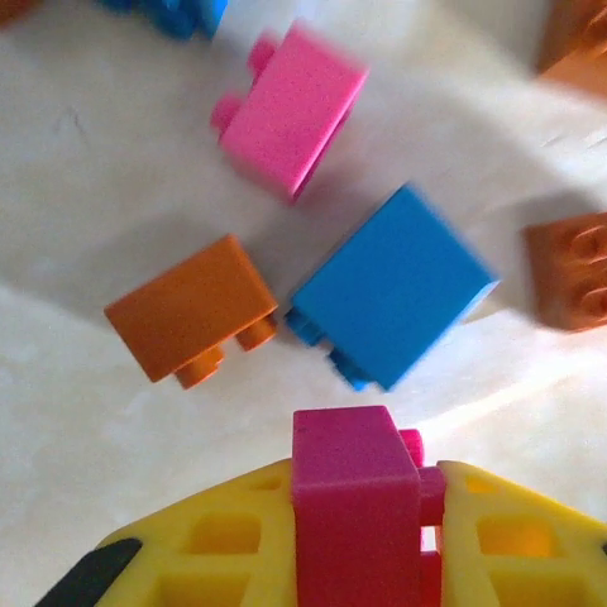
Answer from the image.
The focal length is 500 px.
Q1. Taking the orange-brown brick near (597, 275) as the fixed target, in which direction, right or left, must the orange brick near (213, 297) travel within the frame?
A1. right

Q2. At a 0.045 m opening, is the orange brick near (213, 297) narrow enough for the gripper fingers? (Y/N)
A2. Y.

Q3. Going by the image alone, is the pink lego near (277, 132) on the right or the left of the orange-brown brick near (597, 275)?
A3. left

